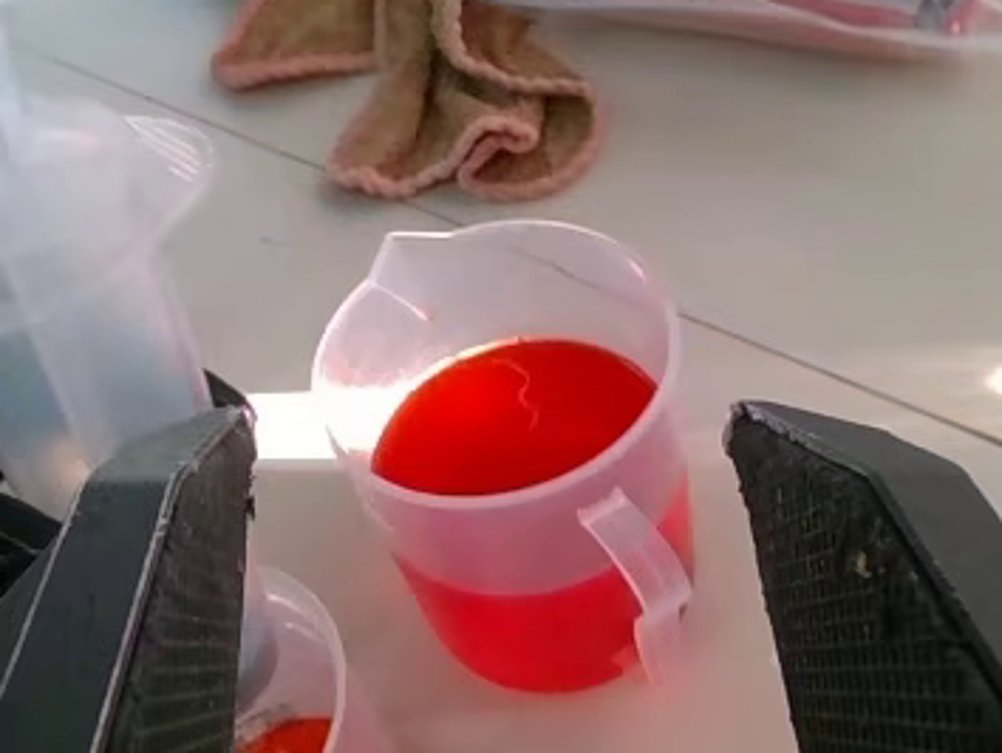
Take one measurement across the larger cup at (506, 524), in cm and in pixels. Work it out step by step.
True span ≈ 13.0 cm
Opposite edges: (488, 225), (517, 686)
Span in the image = √((517 − 488)² + (686 − 225)²) = 462 px
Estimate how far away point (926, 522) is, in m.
0.07
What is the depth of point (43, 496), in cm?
19.4
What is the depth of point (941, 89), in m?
0.46
